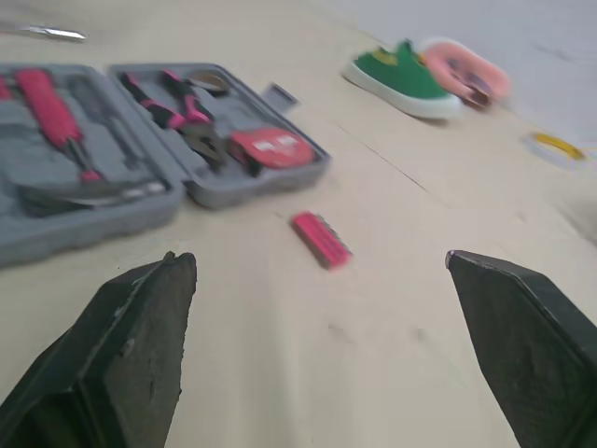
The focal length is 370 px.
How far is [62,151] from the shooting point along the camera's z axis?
0.238 metres

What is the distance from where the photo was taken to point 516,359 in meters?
0.070

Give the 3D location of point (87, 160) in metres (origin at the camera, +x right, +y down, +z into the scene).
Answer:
(-0.137, -0.042, 0.235)

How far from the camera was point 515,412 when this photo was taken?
7.1cm

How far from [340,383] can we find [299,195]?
146mm

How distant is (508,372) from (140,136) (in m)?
0.260

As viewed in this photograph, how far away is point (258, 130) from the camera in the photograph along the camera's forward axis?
1.029 ft

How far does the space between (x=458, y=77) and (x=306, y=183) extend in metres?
0.422

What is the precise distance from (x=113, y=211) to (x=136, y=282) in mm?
152

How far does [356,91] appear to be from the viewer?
0.495 meters

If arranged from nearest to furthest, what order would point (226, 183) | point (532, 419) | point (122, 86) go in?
point (532, 419), point (226, 183), point (122, 86)

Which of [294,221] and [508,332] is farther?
[294,221]

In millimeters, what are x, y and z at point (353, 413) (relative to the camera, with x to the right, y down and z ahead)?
(24, 85, 166)

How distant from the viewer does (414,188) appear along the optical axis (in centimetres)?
33.8

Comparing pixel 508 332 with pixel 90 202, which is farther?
pixel 90 202

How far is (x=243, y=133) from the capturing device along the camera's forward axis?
0.997ft

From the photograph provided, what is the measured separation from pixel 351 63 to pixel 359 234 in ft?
1.139

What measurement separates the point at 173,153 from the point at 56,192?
77 millimetres

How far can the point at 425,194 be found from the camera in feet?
1.095

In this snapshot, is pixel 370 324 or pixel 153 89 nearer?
pixel 370 324

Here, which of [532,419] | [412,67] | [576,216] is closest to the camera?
[532,419]

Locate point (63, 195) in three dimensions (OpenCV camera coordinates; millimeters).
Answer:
(-132, -17, 204)

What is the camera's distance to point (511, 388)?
2.85 inches
